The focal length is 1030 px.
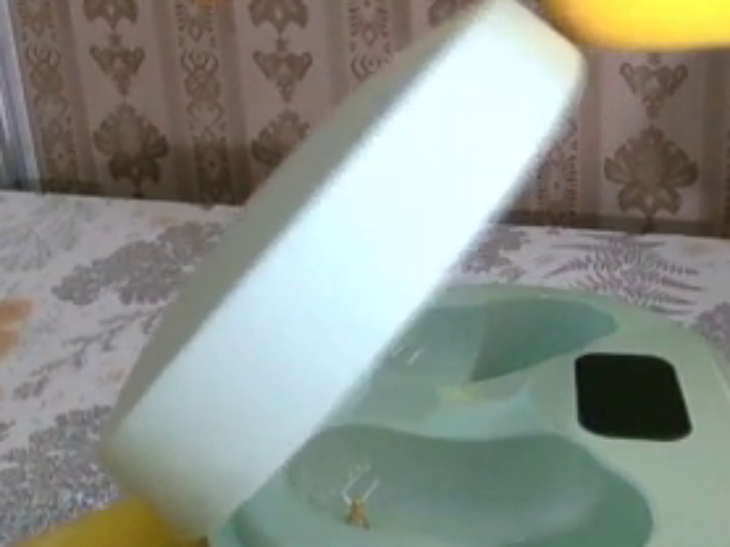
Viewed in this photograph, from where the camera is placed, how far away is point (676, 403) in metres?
0.075

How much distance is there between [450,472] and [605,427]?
1.1 centimetres

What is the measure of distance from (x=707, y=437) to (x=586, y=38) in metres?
0.032

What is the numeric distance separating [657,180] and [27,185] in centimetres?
53.0

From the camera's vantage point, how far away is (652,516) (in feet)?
0.206

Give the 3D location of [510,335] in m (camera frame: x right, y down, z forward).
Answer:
(0.013, 0.005, 0.093)

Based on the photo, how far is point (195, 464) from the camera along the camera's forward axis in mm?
64

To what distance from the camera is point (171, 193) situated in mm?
875

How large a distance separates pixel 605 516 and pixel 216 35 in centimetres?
76.7

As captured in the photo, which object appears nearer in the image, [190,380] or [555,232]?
[190,380]

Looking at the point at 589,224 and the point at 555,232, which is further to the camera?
the point at 589,224

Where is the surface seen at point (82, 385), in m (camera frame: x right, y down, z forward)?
(-0.151, 0.058, 0.588)

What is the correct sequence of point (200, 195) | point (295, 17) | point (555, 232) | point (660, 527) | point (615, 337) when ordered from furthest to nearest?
point (200, 195) > point (295, 17) > point (555, 232) > point (615, 337) > point (660, 527)

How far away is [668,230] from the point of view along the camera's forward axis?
0.753m

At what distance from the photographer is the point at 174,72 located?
2.697 feet

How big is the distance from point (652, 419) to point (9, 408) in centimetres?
54.3

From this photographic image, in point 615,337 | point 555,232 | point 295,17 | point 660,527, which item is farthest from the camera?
point 295,17

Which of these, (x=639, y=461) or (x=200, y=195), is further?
(x=200, y=195)

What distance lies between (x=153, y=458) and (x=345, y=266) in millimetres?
16

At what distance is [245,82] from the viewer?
806 millimetres

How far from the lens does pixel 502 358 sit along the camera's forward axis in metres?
0.093

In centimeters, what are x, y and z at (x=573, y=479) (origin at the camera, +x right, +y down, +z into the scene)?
(1.4, 1.3, 6.8)

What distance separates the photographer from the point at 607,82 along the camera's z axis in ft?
2.338
